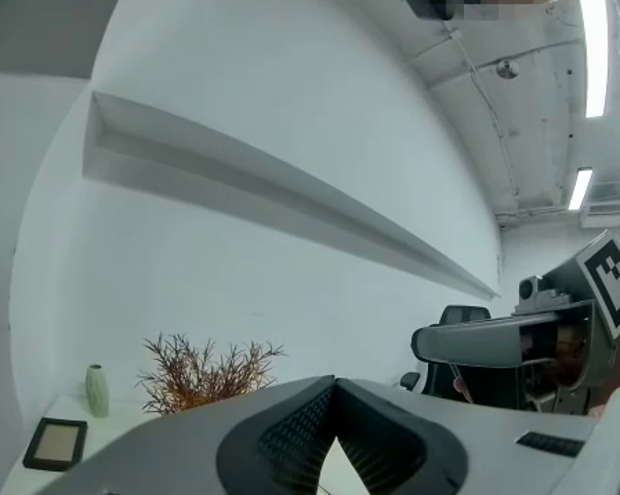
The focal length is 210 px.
Judging from the image, how far is the point at (441, 280) from the point at (341, 138), in centimetres? A rough figure will do.
142 cm
how about the point at (341, 138), is it farther than 48 cm from the camera
Yes
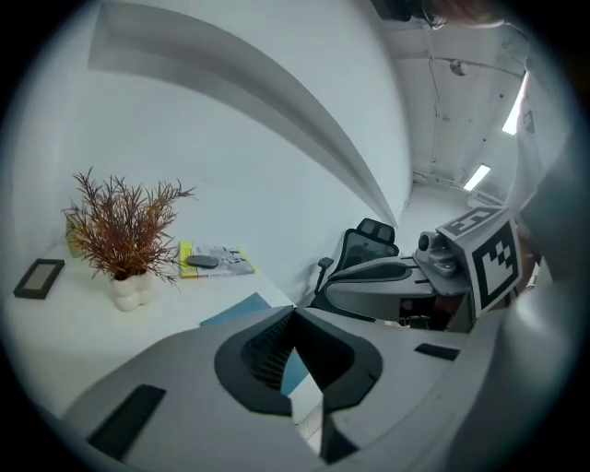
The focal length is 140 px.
Judging from the image, how far is the point at (171, 238) from the point at (299, 216), in centimetres? A rough figure will do.
64 cm
how about the point at (284, 194), is it farther than 90 cm from the camera
No
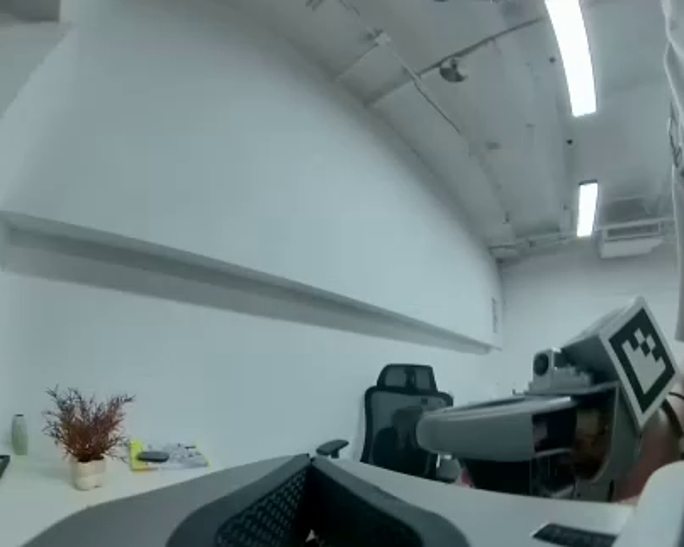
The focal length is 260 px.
Judging from the image, how far is the point at (119, 233) from the point at (447, 126), in centimetres? A rough figure will do.
259 cm
how about the point at (513, 279), is it farther than 300 cm from the camera
Yes
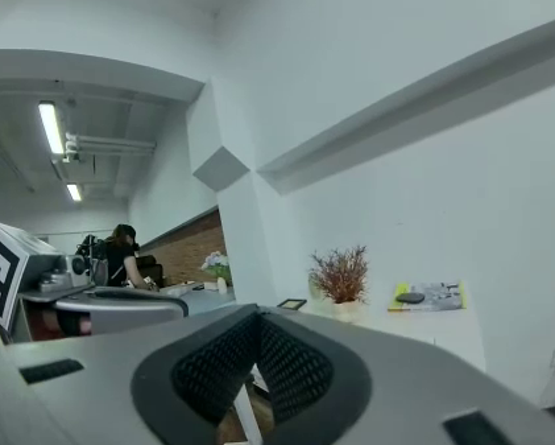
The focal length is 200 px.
Judging from the image, how far is the point at (204, 91) from the point at (226, 149), in centimetres? A rough figure will do.
49 cm
how about the point at (133, 196), is it farther than 700 cm from the camera
No
